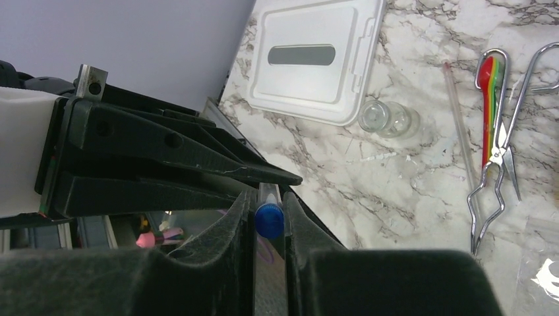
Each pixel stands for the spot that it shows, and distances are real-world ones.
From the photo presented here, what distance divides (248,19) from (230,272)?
696 mm

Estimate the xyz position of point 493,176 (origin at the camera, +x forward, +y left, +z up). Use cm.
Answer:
(31.8, -23.9, -1.9)

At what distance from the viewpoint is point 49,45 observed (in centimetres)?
52.4

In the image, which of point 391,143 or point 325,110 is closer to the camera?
point 391,143

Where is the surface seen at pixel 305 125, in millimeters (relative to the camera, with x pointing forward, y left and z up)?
(528, -45, 63)

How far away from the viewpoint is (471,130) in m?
0.335

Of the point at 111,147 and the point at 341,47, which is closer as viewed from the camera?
the point at 111,147

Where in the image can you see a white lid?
(316,60)

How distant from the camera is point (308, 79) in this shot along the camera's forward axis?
1.661 feet

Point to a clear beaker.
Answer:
[389, 118]

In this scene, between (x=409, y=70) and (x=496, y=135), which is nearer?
(x=496, y=135)

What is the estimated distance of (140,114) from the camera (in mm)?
152

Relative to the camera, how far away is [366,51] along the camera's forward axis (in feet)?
1.389

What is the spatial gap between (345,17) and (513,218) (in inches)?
14.06

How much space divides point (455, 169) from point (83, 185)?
37.4cm

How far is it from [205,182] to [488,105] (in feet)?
1.060

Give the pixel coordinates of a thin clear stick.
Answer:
[457,124]

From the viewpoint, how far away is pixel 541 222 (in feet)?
0.951

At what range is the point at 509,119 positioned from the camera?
0.309m

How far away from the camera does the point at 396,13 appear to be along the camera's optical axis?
1.322ft
